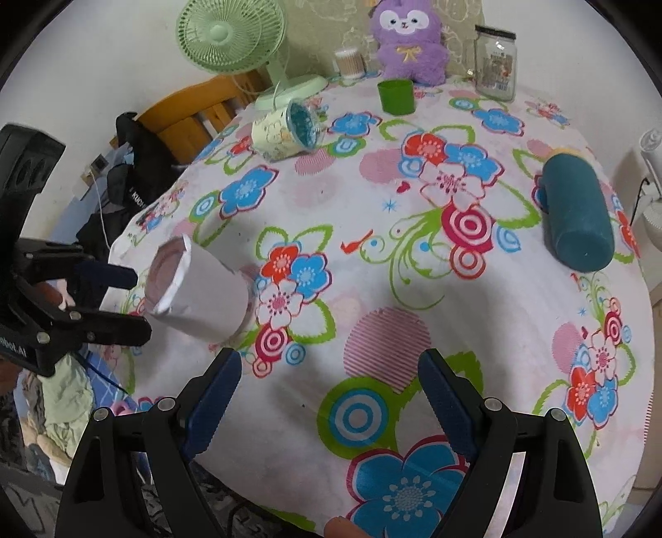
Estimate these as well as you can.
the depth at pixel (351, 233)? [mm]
About 215 millimeters
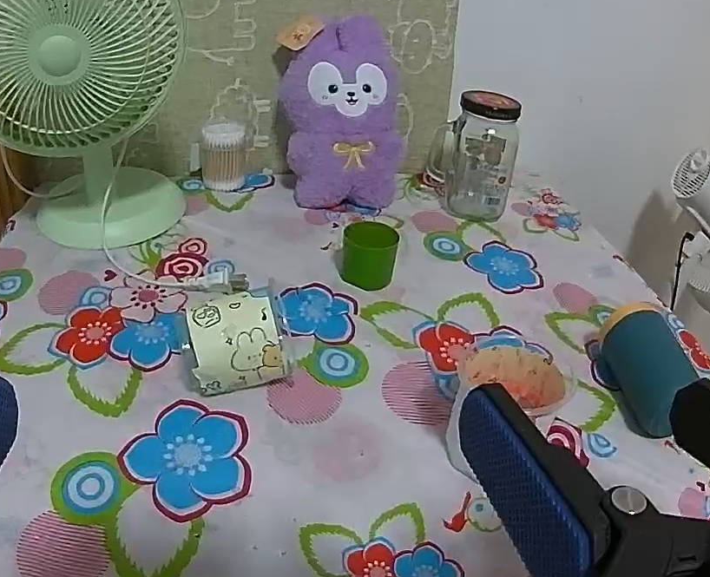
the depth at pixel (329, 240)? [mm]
About 559 millimeters
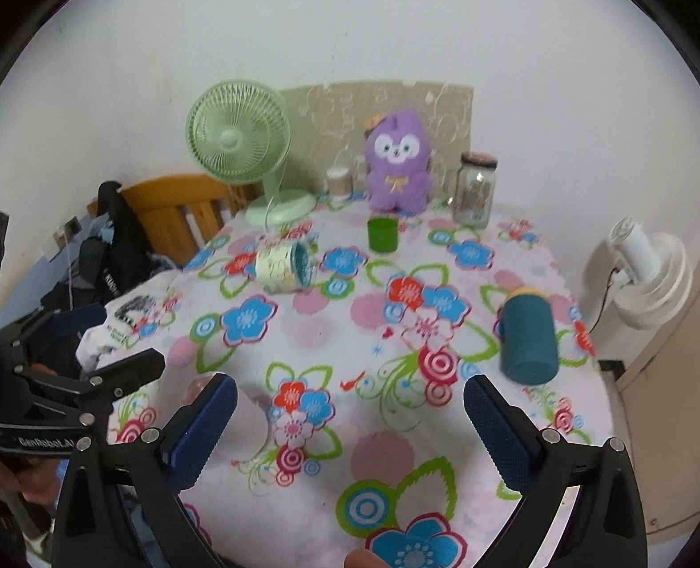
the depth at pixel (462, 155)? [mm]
About 444 millimeters
